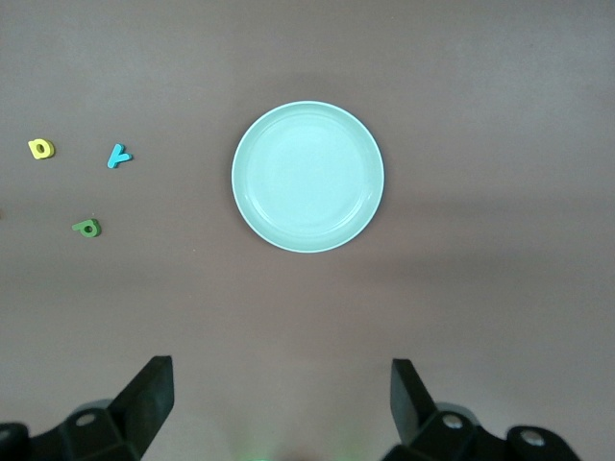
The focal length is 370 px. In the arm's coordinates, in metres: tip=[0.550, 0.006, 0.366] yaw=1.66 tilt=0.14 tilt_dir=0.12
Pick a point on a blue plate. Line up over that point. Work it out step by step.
Blue plate: at (308, 175)
Going straight down, the gripper lands at: (297, 208)
Gap right in the image ≈ 0.015 m
Gap up in the image ≈ 0.046 m
Image right, in the arm's axes = (cos(yaw), sin(yaw)) = (cos(1.66), sin(1.66)) = (-0.089, 0.996)
Image up, in the arm's axes = (-sin(yaw), cos(yaw)) = (-0.996, -0.089)
Move = gap right * image right + gap up * image up = 0.015 * (-0.089, 0.996) + 0.046 * (-0.996, -0.089) = (-0.047, 0.011) m
Goal = tip + move = (0.550, 0.006) + (-0.047, 0.011) = (0.503, 0.017) m
Distance to move = sqrt((-0.047)^2 + 0.011^2) = 0.048 m
Lined up already (within 0.02 m)? 0.048 >= 0.02, so no
